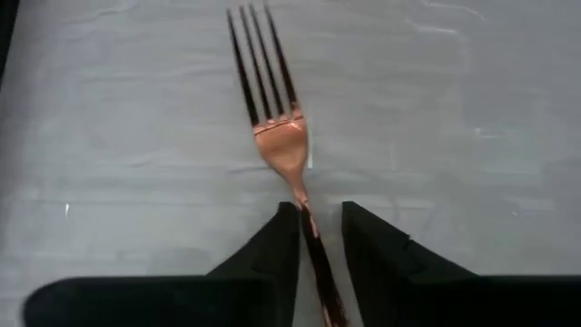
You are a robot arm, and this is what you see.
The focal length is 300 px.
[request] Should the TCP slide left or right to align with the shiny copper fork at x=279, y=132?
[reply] left
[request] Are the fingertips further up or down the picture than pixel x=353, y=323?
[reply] up
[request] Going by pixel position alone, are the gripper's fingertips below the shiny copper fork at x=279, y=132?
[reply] yes
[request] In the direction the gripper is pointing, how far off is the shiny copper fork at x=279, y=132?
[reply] ~1.3 cm
